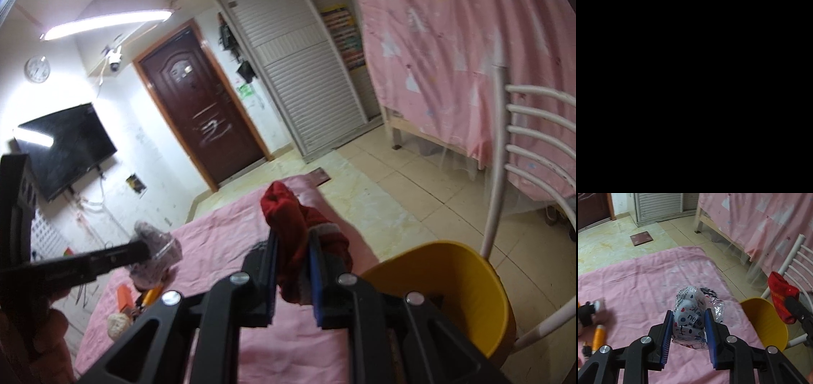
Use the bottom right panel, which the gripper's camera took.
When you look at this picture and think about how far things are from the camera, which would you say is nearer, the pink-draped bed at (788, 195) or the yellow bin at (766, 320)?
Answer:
yellow bin
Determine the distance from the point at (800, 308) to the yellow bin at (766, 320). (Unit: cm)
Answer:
36.8
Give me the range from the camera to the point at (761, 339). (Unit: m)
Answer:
0.493
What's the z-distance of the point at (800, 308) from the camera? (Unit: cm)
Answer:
13.2
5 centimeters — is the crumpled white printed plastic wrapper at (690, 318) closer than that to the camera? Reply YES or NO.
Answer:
NO
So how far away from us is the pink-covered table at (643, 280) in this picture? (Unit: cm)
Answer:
27.9
